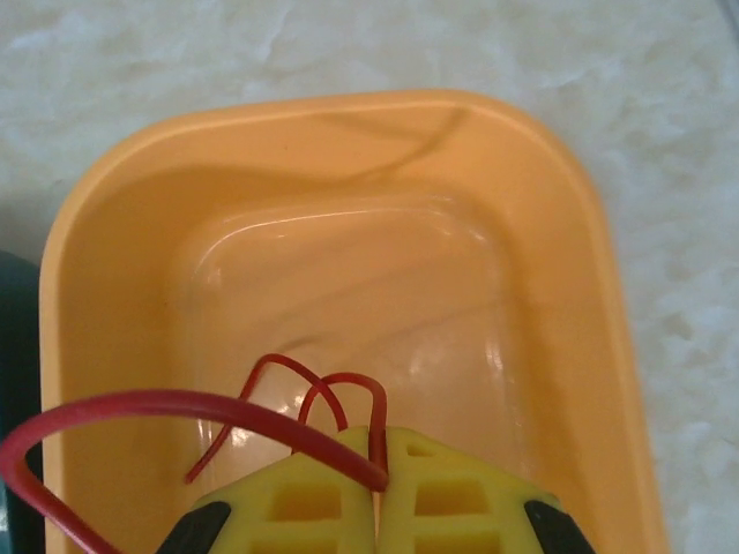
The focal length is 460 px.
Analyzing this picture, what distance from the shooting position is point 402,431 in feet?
0.293

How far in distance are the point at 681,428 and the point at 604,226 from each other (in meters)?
0.117

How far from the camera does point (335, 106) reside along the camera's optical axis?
0.138 m

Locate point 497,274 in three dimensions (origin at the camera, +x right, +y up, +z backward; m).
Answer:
(0.052, 0.003, -0.187)

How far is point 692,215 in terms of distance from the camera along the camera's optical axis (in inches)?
7.92

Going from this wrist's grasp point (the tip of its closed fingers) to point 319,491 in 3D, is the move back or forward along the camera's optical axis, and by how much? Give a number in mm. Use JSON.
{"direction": "back", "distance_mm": 22}

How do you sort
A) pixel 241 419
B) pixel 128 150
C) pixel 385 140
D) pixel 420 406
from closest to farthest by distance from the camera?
pixel 241 419 → pixel 128 150 → pixel 385 140 → pixel 420 406

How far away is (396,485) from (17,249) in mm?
203

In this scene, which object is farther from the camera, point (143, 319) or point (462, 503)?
point (143, 319)

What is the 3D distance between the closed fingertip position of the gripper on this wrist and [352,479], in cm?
2.6

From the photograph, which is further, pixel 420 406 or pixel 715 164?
pixel 715 164

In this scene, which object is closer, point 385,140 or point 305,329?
point 385,140

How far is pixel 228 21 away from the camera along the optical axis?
8.13 inches

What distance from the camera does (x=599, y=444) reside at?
0.442ft

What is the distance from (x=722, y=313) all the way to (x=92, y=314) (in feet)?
0.807

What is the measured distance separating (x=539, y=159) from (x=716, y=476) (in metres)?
0.160

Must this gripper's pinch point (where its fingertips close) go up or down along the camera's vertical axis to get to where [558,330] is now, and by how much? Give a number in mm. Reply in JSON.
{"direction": "up", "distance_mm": 19}

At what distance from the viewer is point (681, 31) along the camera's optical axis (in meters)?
0.211

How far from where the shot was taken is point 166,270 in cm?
17.8

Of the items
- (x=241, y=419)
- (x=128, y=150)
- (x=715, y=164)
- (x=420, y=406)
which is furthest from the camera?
(x=715, y=164)

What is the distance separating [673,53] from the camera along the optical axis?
210mm

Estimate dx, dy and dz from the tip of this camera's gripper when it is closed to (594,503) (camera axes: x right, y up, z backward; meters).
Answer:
(0.069, -0.033, -0.045)

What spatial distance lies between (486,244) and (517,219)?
0.025 metres

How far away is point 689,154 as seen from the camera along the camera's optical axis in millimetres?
205

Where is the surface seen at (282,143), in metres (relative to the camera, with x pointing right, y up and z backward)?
(-0.029, 0.046, -0.152)

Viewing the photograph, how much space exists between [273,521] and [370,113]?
11.9 centimetres

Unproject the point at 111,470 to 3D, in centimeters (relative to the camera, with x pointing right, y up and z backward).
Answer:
(-8.1, -5.9, -14.0)
